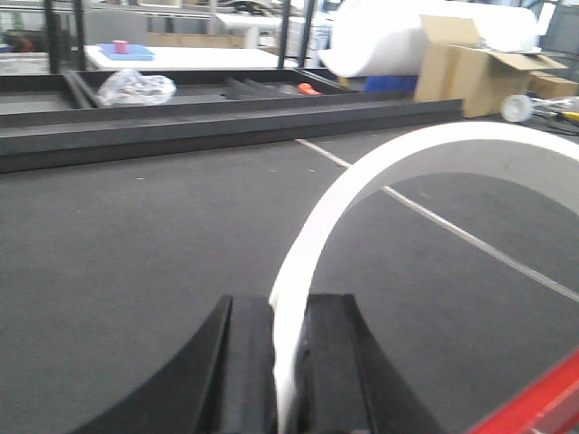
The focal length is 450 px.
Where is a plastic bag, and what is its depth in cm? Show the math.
Position in the image: (125, 86)
Endpoints: (100, 87), (174, 86)
Size in the image = √((174 − 100)² + (87 − 86)²) = 74 px
Actual size ≈ 26.4 cm
Distance = focal length × actual size / size in the image = 450 × 26.4 / 74 = 160.5 cm
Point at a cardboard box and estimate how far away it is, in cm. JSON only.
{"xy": [459, 71], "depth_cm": 157.8}
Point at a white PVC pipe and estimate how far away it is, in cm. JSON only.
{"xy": [537, 160], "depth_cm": 18.1}
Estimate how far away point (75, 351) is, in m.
0.55
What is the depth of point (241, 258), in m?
0.75
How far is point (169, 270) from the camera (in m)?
0.70
